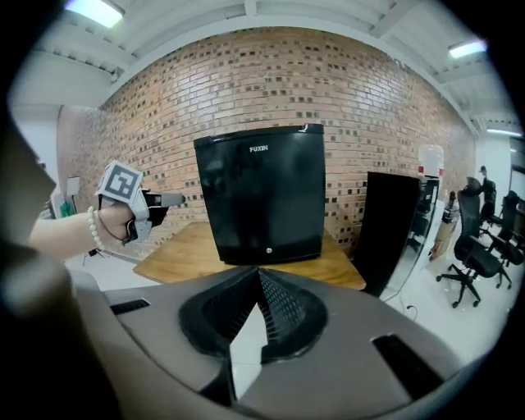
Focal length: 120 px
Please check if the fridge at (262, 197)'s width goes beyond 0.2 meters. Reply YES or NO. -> YES
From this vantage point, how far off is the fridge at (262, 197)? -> around 0.385 meters
